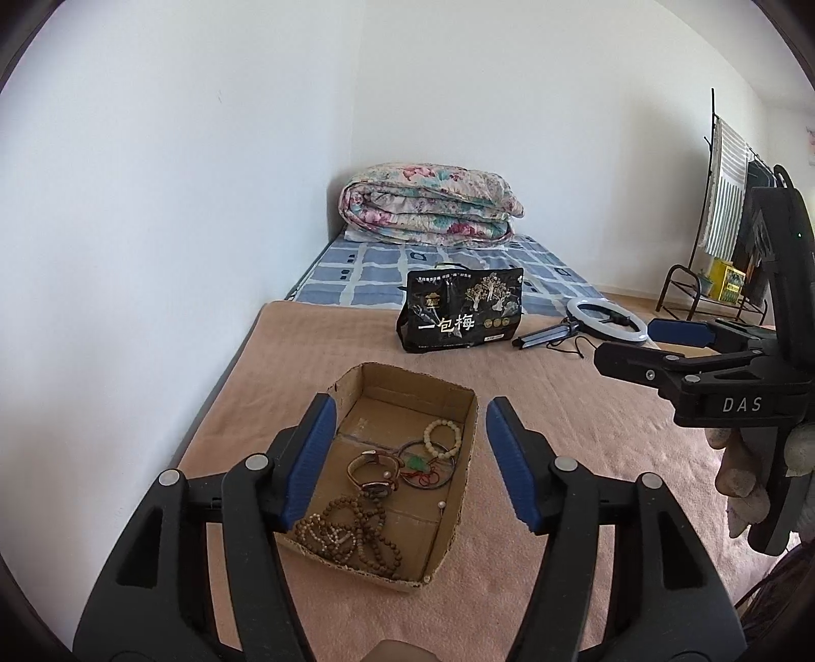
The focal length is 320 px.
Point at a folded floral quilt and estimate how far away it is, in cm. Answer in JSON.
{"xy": [428, 204], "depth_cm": 118.5}
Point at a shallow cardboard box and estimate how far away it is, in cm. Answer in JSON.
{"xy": [461, 408], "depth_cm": 40.5}
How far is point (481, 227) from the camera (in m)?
1.241
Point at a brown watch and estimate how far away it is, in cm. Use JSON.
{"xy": [372, 471], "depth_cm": 33.5}
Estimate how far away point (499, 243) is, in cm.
127.8
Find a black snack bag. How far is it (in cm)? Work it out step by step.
Position in the image: (461, 316)
Endpoints: (458, 348), (459, 264)
Apparent size = √((459 − 458)² + (348 − 264)²) = 84 px
Actual size ≈ 15.7 cm
Depth = focal length × actual size ÷ apparent size = 320 × 15.7 ÷ 84 = 59.8 cm
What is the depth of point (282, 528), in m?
0.063
